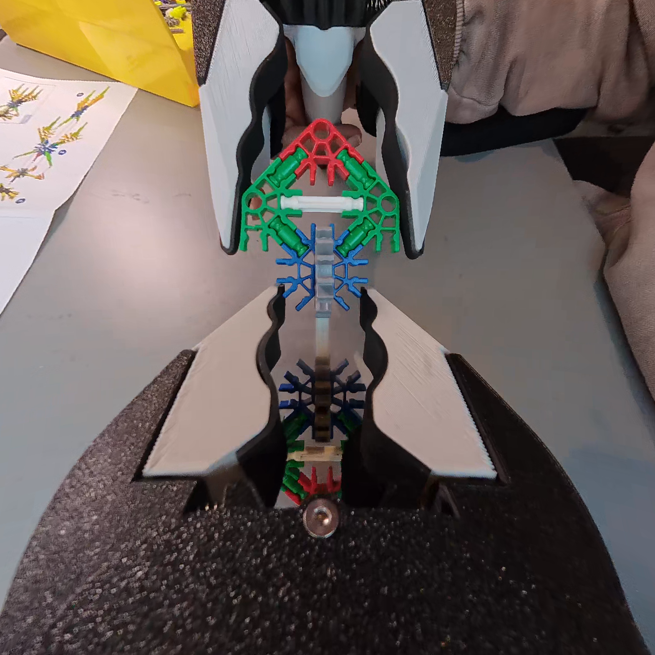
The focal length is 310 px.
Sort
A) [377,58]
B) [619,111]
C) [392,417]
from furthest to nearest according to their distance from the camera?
[619,111], [377,58], [392,417]

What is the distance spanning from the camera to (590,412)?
17.2 centimetres

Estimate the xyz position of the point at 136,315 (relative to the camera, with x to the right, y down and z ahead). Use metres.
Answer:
(-0.122, -0.008, 0.197)

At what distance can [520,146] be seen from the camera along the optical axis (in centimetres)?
27.0

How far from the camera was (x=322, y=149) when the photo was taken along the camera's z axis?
12.3cm

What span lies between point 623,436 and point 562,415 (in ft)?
0.100

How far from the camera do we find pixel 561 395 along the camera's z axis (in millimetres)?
175

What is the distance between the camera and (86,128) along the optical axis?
28.1 cm

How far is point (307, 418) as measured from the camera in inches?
5.12

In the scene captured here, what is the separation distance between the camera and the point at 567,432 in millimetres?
167

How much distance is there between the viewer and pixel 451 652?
40 mm

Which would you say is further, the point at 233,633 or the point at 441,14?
the point at 441,14

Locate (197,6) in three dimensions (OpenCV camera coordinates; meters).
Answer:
(-0.052, -0.128, 0.121)

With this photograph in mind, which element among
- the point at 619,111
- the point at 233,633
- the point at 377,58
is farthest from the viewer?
the point at 619,111

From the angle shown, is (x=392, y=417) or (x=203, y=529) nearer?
(x=203, y=529)

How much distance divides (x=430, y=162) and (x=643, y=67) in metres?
0.266

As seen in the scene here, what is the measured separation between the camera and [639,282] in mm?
185

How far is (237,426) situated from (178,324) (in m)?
0.145

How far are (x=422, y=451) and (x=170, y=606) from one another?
50 millimetres

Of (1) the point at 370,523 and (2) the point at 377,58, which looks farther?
(2) the point at 377,58

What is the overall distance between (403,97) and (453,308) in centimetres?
12.3

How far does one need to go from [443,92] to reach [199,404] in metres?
0.144

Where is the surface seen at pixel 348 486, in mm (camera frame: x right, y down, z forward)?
(9, 71, 139)
